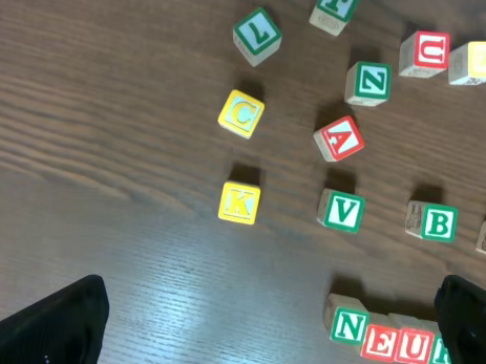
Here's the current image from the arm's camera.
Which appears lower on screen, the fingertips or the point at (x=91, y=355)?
The point at (x=91, y=355).
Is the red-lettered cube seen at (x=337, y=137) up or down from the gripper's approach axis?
Down.
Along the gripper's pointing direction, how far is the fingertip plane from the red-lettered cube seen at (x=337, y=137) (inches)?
7.7 in.
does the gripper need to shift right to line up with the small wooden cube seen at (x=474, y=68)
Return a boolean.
True
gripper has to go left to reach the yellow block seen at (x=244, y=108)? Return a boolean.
True
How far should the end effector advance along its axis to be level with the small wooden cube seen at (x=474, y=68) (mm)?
229 mm.
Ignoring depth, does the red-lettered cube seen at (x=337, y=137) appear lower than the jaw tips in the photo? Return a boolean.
False.
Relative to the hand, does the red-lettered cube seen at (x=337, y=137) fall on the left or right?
Right.
